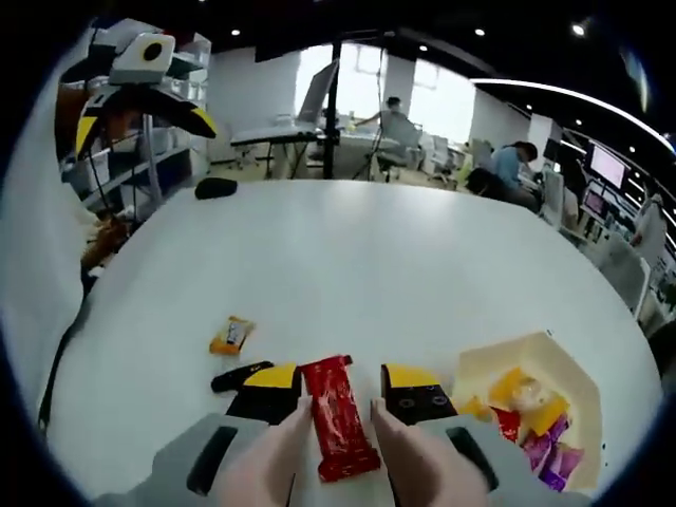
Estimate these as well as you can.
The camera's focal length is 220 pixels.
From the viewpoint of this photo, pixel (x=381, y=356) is 16.3 cm away.
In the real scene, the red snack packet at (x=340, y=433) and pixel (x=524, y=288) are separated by 31.0 cm, point to point.
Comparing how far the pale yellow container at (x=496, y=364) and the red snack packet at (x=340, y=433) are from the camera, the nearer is the red snack packet.
